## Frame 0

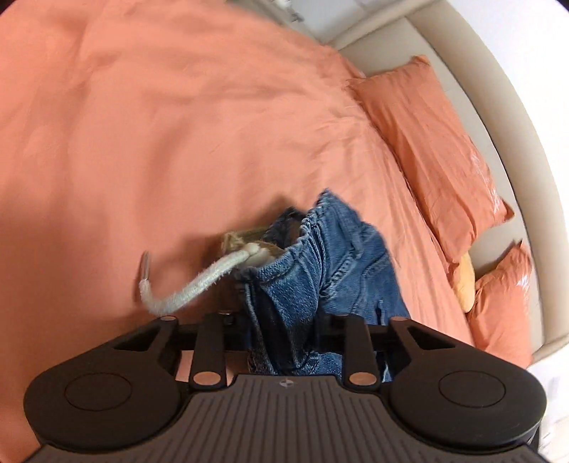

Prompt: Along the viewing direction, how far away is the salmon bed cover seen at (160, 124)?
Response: 15.4 cm

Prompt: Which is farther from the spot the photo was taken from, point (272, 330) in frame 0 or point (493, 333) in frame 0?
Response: Point (493, 333) in frame 0

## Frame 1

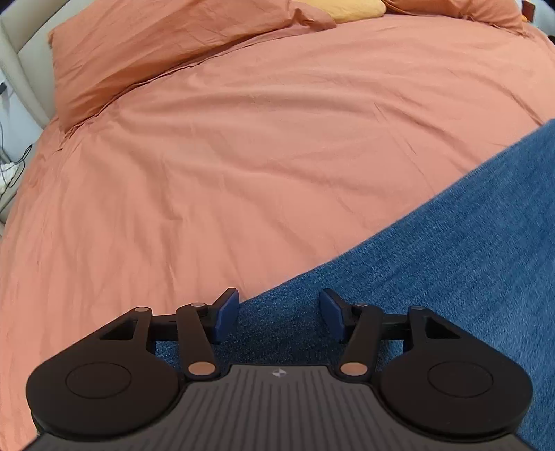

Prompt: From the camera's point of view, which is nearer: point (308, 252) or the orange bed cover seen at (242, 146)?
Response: Point (308, 252)

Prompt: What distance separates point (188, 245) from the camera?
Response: 19.7 cm

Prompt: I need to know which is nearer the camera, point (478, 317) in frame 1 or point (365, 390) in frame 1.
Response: Point (365, 390) in frame 1

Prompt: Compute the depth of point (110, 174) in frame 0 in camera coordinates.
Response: 12.0 cm

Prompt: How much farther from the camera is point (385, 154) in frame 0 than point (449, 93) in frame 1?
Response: 44.2 cm

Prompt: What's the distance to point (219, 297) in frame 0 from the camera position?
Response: 14.7 cm

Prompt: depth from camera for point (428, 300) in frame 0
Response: 49.0 cm

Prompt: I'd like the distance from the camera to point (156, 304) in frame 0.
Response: 11.7 cm

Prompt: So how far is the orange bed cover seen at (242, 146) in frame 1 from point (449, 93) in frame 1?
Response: 24.6 cm

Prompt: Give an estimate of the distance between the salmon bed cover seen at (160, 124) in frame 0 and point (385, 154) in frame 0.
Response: 63.7 cm

